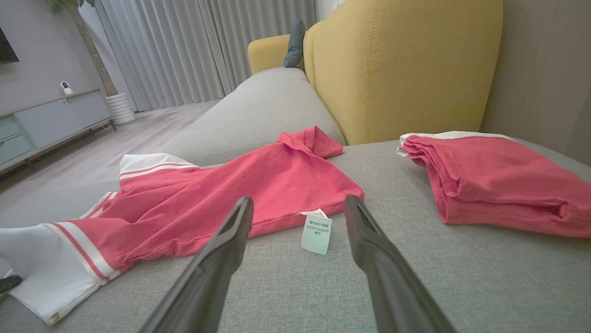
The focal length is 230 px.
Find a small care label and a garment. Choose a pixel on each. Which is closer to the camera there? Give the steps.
Small care label: at (316, 231), depth ≈ 20.7 cm
Garment: at (221, 194), depth ≈ 26.5 cm
Depths: 20.7 < 26.5
Answer: small care label
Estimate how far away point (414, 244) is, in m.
0.21
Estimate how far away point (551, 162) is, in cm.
24.3
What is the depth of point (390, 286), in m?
0.07
